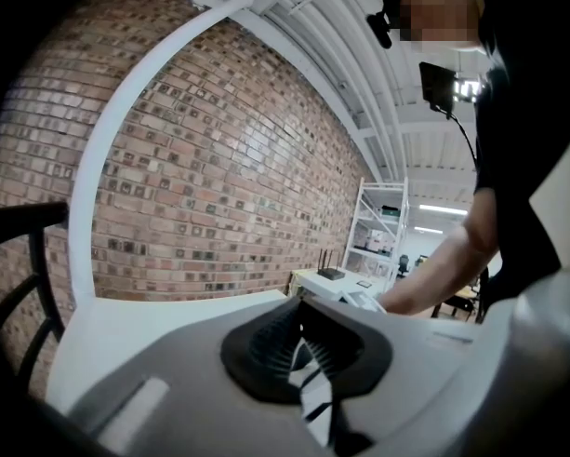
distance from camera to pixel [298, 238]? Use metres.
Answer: about 1.096 m
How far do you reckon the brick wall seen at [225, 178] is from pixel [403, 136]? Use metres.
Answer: about 2.820 m
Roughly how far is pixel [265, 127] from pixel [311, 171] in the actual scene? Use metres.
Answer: about 0.501 m
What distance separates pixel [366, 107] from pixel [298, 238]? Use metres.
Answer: about 1.814 m
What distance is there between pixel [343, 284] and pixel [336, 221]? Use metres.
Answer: about 0.704 m
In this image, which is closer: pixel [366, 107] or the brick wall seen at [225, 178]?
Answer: the brick wall seen at [225, 178]
